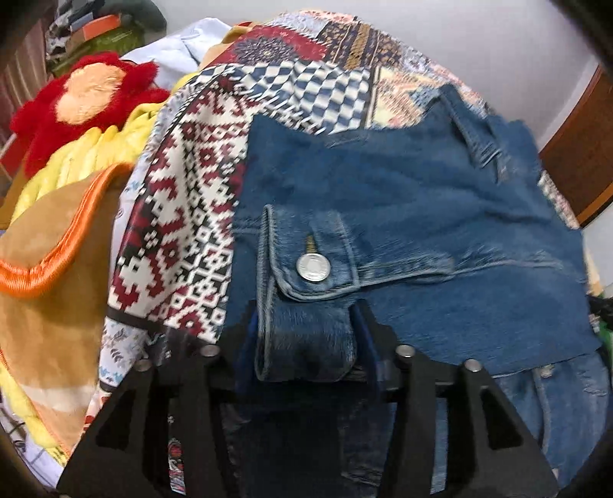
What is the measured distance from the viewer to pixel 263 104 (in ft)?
0.62

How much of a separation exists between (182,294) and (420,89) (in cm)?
35.2

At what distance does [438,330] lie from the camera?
115mm

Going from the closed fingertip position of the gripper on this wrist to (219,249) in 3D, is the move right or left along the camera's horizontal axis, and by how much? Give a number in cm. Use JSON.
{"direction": "left", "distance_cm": 5.6}

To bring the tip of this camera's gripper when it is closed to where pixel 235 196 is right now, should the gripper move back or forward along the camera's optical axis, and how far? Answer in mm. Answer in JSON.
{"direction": "forward", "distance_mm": 27}

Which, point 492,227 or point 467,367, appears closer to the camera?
point 467,367

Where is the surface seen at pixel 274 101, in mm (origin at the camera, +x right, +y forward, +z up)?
(-31, 196, 140)

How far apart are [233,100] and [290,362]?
8.20 inches

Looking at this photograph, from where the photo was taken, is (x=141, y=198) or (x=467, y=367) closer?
(x=467, y=367)

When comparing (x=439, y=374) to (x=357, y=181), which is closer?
(x=439, y=374)

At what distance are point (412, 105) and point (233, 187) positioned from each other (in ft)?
0.76

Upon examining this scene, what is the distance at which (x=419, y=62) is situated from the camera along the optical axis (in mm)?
387

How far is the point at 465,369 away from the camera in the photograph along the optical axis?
0.06m

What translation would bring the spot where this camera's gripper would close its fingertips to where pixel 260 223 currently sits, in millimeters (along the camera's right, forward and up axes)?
(-27, 9, 48)

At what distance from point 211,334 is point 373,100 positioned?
0.921 ft

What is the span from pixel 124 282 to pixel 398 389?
126 millimetres

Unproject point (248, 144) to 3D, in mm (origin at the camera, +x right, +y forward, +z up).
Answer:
(-43, 161, 76)

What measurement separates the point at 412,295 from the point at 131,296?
157mm

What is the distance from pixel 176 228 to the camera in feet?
0.41

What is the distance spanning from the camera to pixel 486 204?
0.511 feet

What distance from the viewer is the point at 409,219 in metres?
0.14

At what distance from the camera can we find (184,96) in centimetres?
16.3

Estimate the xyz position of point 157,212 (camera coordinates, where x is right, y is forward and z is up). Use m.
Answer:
(-0.083, 0.112, 0.019)

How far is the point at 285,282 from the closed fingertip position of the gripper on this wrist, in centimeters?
2.4

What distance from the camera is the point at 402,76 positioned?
25.0 centimetres

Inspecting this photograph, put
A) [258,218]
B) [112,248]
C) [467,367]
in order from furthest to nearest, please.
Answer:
[258,218] > [112,248] > [467,367]

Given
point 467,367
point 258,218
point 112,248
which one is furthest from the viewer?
point 258,218
